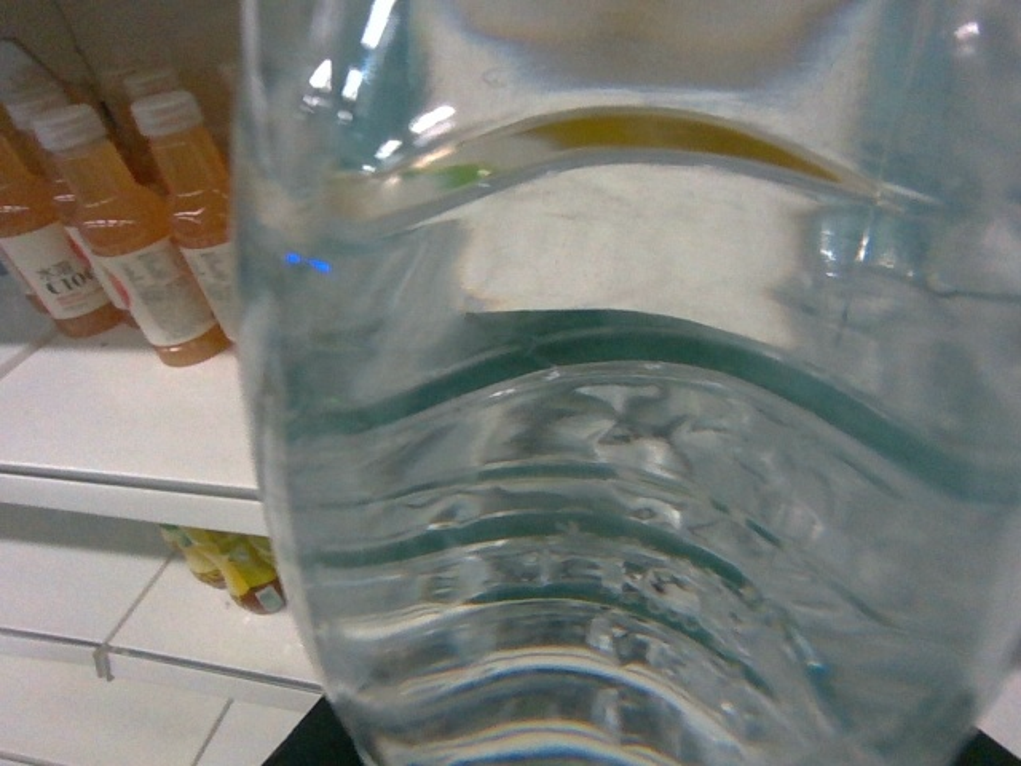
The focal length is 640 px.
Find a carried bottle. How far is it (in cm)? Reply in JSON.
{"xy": [118, 216], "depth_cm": 45.6}
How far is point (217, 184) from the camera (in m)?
0.436
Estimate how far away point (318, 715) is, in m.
0.085
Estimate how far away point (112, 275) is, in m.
0.479
